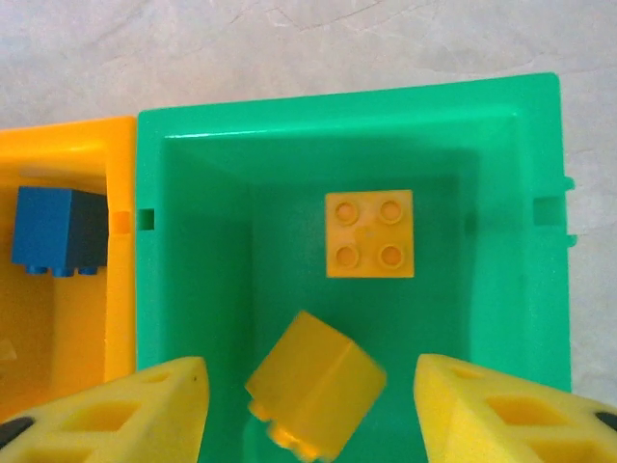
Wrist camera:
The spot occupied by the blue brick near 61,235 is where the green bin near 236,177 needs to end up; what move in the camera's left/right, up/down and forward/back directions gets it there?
Left by 0.085 metres, down by 0.026 metres and forward by 0.010 metres
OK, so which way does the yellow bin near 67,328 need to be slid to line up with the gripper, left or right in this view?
Right
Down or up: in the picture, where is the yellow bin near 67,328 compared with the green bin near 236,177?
Down
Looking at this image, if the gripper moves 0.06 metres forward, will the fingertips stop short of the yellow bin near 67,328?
Yes
